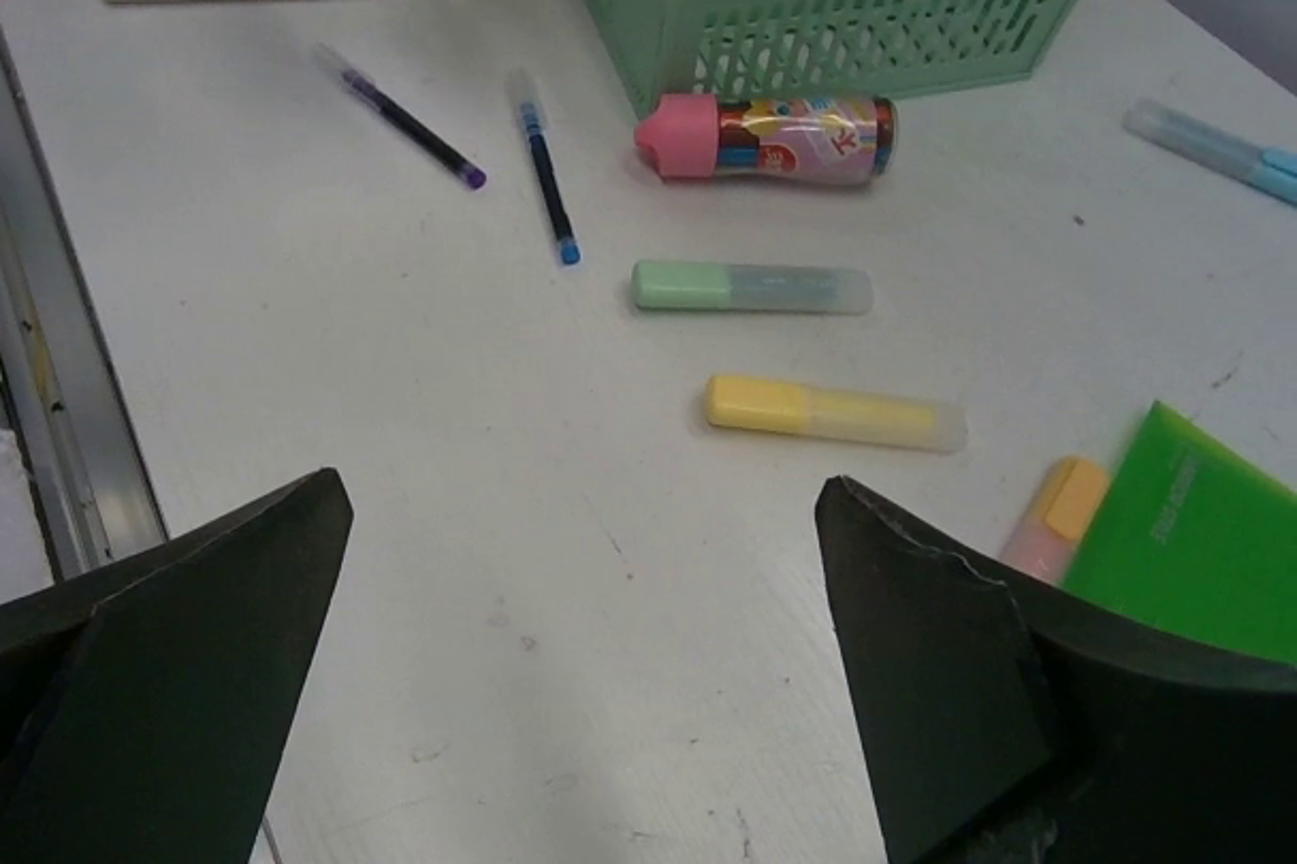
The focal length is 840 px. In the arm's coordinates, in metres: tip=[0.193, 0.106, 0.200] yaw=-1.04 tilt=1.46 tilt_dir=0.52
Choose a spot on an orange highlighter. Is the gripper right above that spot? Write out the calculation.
Orange highlighter: pixel (1059, 510)
Where the gripper would land: (550, 725)
Error right in the picture ≈ 0.209 m
Error up in the picture ≈ 0.087 m
Picture right, in the arm's axes = (cos(yaw), sin(yaw)) = (cos(-1.04), sin(-1.04)) = (0.506, -0.862)
Picture up, in the arm's axes = (-sin(yaw), cos(yaw)) = (0.862, 0.506)
Move = error right × picture right + error up × picture up = 0.209 × (0.506, -0.862) + 0.087 × (0.862, 0.506) = (0.181, -0.136) m
Target = tip + move = (0.193, 0.106) + (0.181, -0.136) = (0.374, -0.030) m
Length of the move = √(0.181² + (-0.136)²) = 0.226 m
Lined up (within 0.02 m)? 0.226 ≥ 0.02, so no
